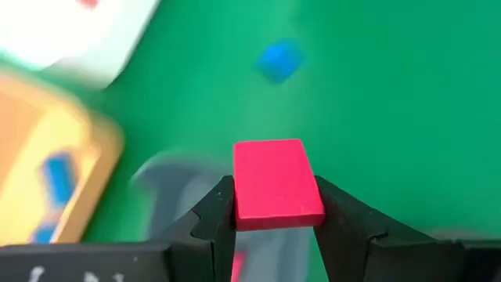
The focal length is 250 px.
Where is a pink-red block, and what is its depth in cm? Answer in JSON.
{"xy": [279, 184], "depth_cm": 9.0}
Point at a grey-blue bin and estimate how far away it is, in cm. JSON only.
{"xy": [176, 184], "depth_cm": 26.9}
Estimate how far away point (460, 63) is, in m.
0.26
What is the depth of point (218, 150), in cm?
28.5
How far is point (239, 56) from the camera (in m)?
0.30
